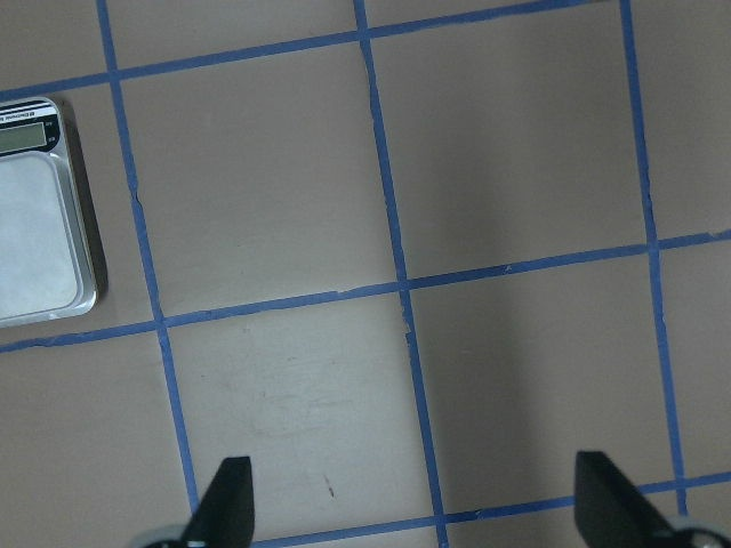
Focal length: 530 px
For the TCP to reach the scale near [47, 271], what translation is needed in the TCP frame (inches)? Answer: 12.1 inches to the left, then 1.0 inches up, then 12.8 inches forward
